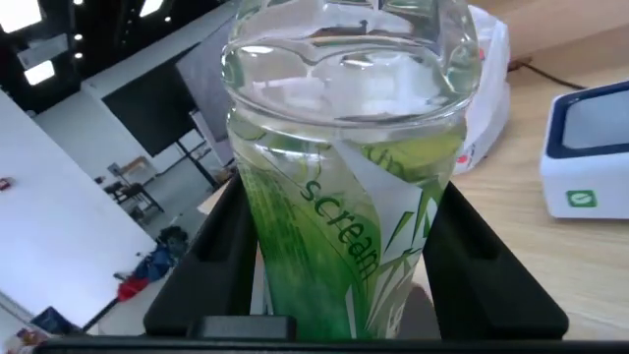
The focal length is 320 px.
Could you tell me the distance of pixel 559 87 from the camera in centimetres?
47.8

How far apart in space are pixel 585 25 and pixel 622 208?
446mm

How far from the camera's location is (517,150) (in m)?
0.43

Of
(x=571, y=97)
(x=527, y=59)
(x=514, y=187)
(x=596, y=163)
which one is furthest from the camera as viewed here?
(x=527, y=59)

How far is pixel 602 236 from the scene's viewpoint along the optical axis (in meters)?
0.28

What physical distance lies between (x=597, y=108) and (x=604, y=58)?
26.4 centimetres

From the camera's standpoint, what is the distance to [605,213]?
26.3cm

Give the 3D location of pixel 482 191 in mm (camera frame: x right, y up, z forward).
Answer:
(215, -20, 407)

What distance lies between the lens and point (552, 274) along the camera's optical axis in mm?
281

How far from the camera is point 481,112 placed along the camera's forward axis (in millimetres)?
409

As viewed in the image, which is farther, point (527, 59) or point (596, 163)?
point (527, 59)

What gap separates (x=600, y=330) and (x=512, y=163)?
22.6cm

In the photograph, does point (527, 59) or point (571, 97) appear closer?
point (571, 97)

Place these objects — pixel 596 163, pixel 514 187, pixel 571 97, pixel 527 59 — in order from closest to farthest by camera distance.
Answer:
pixel 596 163
pixel 571 97
pixel 514 187
pixel 527 59

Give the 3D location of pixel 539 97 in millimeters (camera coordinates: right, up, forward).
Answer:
(345, 119, 485)

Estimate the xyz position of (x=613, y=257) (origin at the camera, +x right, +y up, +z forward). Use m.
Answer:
(0.250, -0.068, 0.265)

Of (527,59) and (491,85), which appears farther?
(527,59)

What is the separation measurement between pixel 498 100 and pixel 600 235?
202mm

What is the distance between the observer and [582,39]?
21.22 inches

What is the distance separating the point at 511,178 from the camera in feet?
1.30

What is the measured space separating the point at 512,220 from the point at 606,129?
121 mm

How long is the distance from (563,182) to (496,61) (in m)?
0.20

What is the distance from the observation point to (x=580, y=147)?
0.920ft
